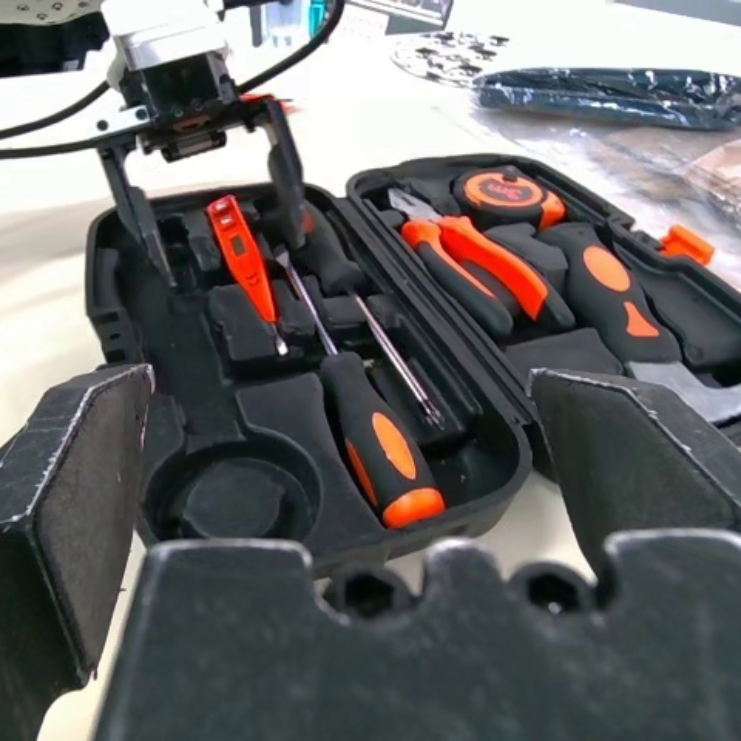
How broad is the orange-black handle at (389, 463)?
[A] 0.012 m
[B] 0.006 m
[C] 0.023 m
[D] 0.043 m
[C] 0.023 m
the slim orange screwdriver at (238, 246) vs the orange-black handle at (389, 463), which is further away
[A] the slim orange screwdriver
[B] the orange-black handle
[A] the slim orange screwdriver
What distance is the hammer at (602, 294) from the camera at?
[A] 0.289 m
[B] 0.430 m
[A] 0.289 m
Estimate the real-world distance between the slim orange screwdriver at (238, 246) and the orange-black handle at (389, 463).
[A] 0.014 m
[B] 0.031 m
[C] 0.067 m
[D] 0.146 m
[D] 0.146 m
